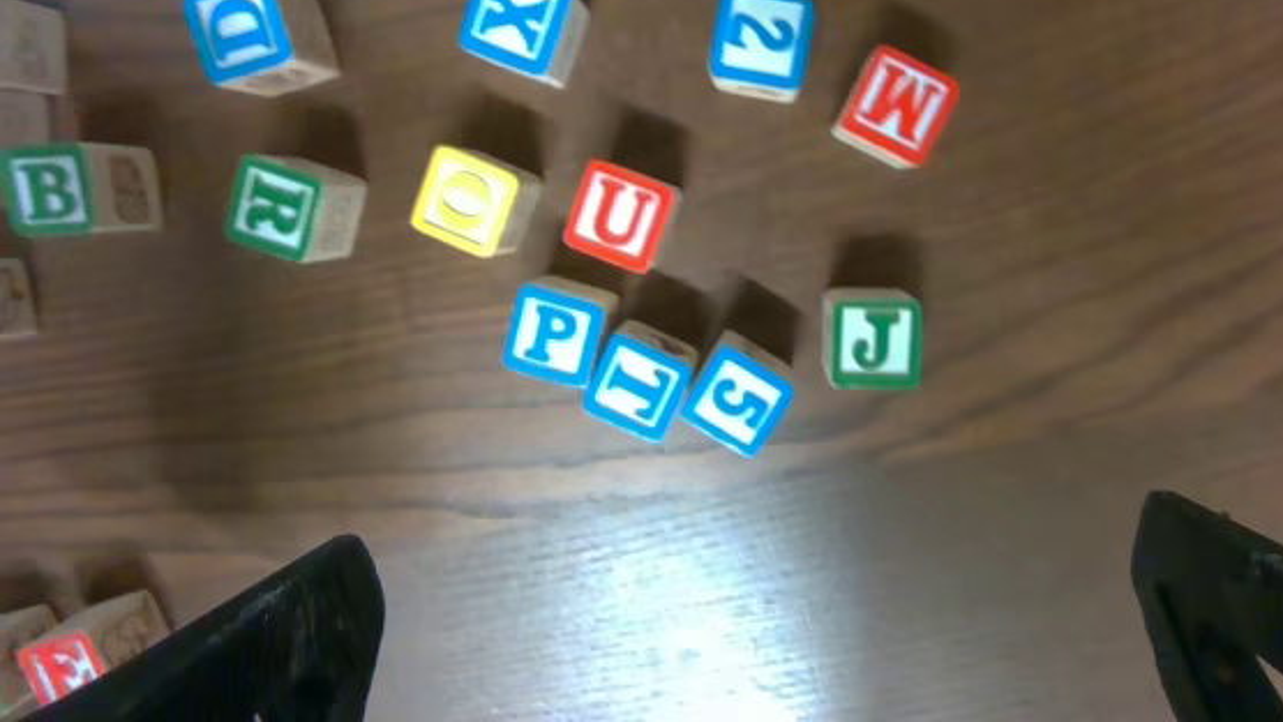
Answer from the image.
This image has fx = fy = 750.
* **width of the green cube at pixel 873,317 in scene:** 1.3in
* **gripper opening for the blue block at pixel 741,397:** 1.2in
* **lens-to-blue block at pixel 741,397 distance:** 10.1in
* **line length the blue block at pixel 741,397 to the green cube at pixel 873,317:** 2.1in
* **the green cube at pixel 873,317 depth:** 9.9in
